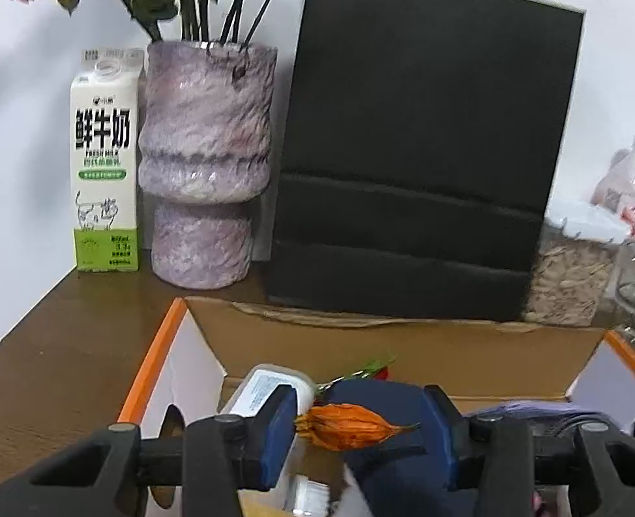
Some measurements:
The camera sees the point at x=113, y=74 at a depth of 43.5 cm.
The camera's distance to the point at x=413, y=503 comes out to 17.8 cm.
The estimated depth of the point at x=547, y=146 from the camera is 40.3 cm.
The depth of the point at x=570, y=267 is 45.9 cm.
